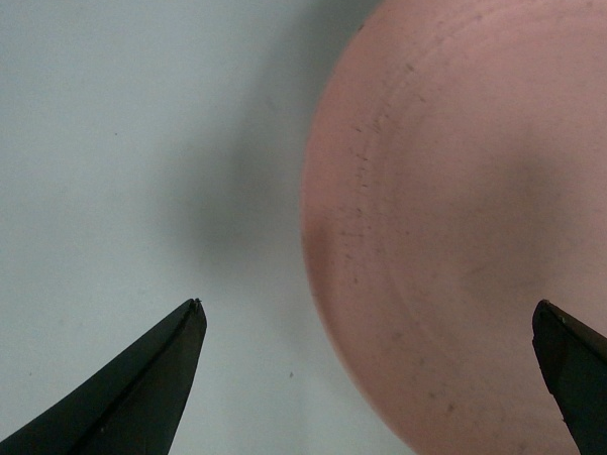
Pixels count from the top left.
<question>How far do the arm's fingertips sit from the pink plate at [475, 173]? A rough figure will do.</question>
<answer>About 4 in straight-line.</answer>
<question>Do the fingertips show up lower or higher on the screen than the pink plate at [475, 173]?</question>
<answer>In the picture, the fingertips appear lower than the pink plate at [475, 173].</answer>
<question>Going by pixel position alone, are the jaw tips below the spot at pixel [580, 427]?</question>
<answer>No.</answer>
